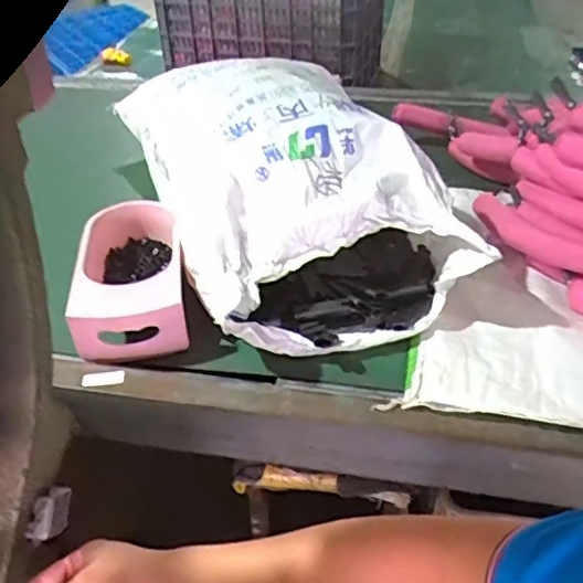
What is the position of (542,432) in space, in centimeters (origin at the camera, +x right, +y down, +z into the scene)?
(29.4, 16.5, 72.2)

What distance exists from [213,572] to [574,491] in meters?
0.479

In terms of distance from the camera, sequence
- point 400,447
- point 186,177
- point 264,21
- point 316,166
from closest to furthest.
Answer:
point 400,447
point 316,166
point 186,177
point 264,21

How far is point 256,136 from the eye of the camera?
0.880m

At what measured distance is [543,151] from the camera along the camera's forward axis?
3.524 feet

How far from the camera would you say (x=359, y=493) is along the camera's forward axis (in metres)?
1.006

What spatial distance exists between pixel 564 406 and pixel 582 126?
1.856ft

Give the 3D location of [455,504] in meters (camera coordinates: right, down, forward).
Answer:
(0.264, 0.343, 0.996)

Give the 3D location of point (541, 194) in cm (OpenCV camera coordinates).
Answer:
(44.3, -17.1, 109.3)

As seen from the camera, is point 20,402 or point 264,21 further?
point 264,21

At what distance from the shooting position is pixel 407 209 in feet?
2.861

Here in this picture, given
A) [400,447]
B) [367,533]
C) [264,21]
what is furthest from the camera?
[264,21]

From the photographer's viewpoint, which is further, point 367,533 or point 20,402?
point 367,533

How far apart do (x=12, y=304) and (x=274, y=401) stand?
21.24 inches

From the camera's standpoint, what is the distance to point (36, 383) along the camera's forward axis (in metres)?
0.276

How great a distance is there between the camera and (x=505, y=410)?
735 millimetres

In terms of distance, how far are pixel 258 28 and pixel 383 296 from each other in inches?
42.54

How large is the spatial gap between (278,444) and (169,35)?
4.408ft

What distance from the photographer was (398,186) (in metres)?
0.896

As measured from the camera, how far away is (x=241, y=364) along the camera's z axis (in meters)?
0.831

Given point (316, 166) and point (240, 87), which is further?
point (240, 87)

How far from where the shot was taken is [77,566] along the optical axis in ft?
1.555

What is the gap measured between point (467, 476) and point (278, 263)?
1.194 feet
